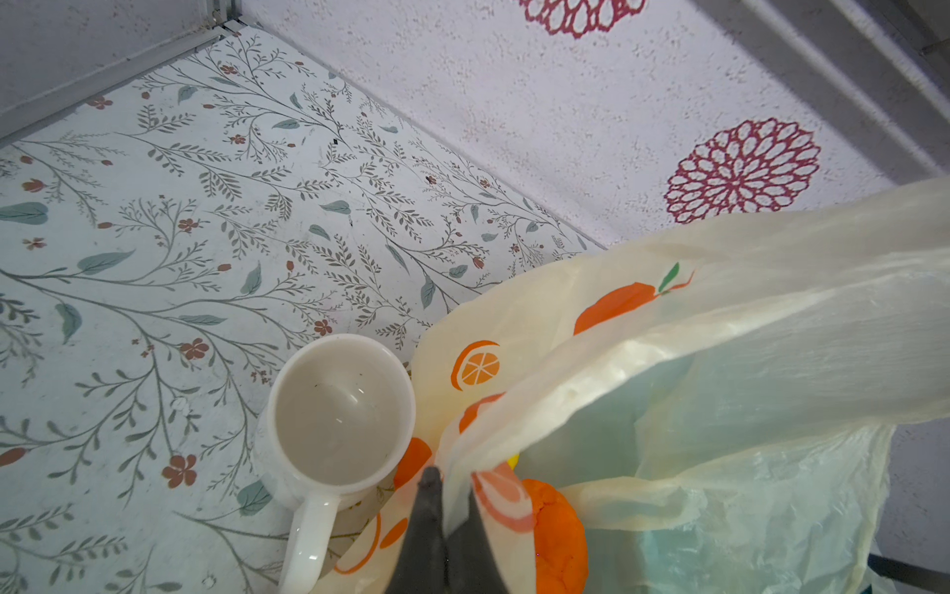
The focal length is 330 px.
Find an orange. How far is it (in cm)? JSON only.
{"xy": [559, 537], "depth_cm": 20.7}
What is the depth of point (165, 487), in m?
0.20
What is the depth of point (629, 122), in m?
0.46
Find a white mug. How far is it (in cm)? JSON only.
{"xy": [338, 417], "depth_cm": 25.3}
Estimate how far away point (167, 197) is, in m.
0.28
